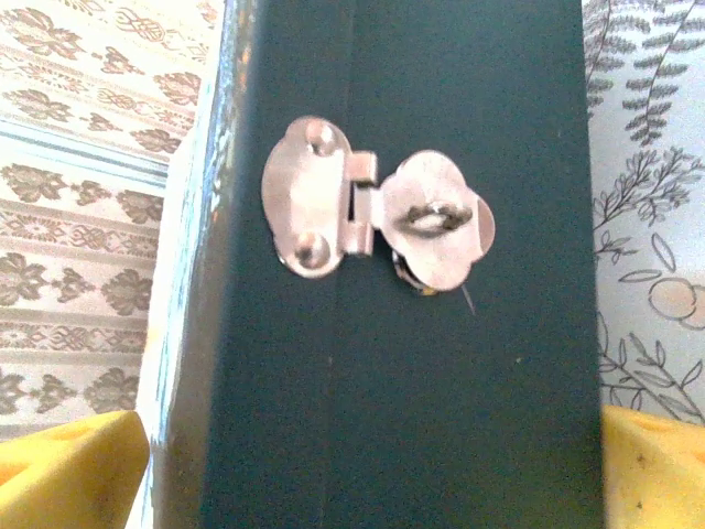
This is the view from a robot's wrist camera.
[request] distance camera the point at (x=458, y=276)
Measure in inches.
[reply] The distance between the lens and the point at (x=458, y=276) is 2.9 inches.
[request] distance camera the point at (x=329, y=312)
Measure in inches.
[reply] The distance between the lens and the point at (x=329, y=312) is 2.6 inches.
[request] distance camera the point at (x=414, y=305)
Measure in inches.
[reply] The distance between the lens and the point at (x=414, y=305) is 2.8 inches.
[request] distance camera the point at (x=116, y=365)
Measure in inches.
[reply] The distance between the lens and the point at (x=116, y=365) is 23.5 inches.
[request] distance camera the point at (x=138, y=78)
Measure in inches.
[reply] The distance between the lens and the point at (x=138, y=78) is 18.3 inches.
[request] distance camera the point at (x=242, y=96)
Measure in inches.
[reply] The distance between the lens and the point at (x=242, y=96) is 2.6 inches.
